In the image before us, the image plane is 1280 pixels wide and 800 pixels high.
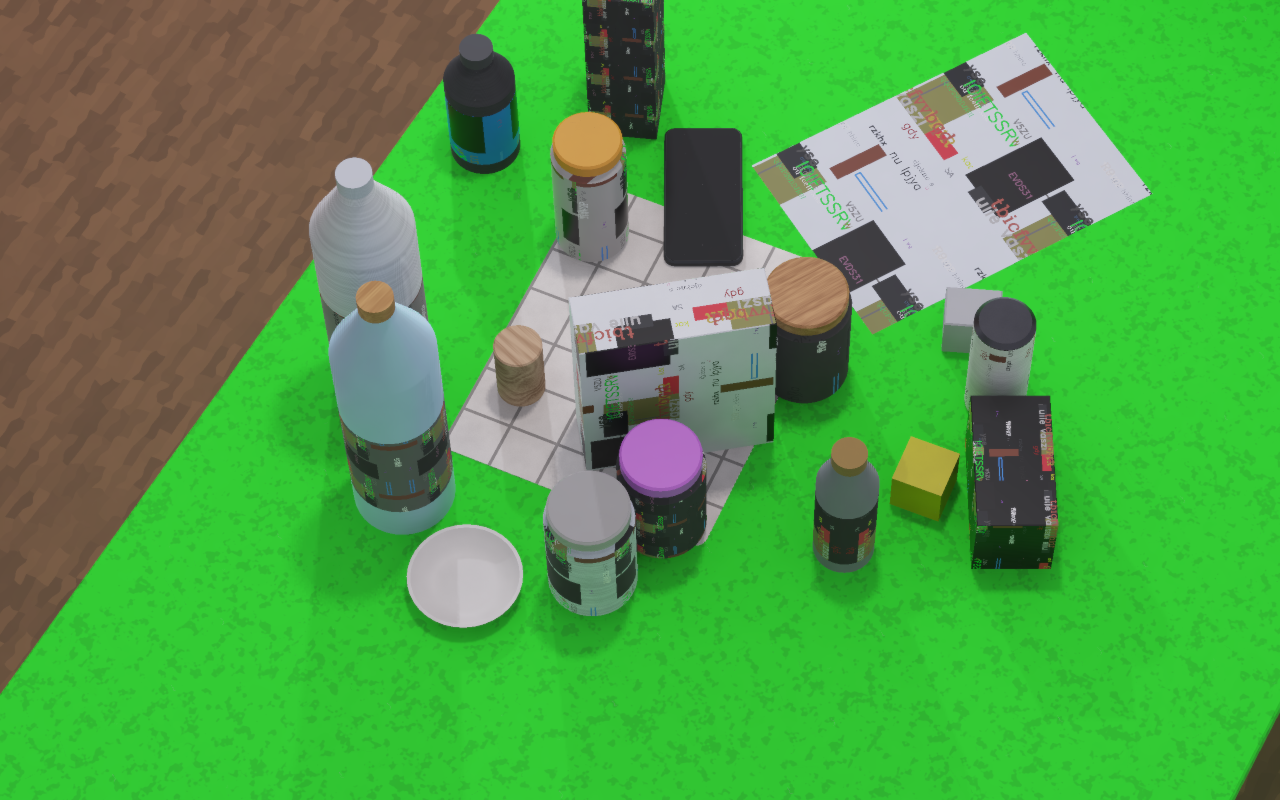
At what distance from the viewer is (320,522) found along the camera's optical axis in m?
3.001

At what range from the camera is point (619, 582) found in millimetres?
2909

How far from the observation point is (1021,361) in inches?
116.09

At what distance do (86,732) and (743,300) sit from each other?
654 millimetres

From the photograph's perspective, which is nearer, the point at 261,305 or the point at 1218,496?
the point at 1218,496

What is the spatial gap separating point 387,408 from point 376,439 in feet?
0.173

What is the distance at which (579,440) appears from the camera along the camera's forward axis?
9.964 feet

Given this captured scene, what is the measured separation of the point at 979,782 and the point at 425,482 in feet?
1.720

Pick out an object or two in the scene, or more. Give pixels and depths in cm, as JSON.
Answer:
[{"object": "bottle", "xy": [392, 413], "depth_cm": 281.9}, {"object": "bowl", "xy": [464, 575], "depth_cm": 296.8}]

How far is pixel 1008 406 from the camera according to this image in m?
2.958

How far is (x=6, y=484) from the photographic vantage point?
147.67 inches

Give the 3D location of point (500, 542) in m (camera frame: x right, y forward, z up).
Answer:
(-0.119, 2.971, -0.121)

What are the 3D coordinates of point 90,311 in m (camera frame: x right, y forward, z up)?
(-0.608, 3.862, 0.098)

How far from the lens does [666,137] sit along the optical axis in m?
3.190

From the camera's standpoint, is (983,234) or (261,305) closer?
(983,234)

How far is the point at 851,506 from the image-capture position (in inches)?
113.00

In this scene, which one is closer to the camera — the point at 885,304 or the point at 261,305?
the point at 885,304

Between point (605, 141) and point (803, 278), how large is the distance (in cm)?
21.3
